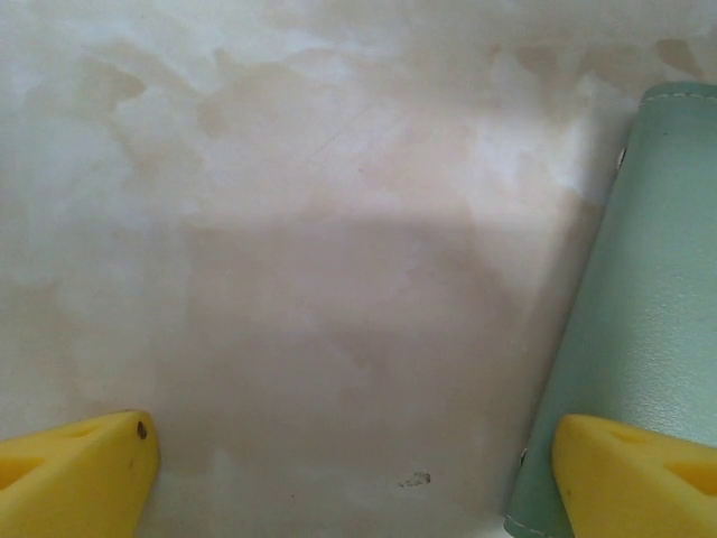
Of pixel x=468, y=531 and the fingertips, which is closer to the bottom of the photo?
pixel x=468, y=531
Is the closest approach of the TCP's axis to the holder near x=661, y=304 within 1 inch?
nope
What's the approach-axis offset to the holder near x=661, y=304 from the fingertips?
roughly 1.1 centimeters
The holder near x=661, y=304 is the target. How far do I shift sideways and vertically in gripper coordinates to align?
right 6.5 centimeters and up 2.5 centimeters
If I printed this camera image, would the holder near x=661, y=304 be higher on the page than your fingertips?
yep
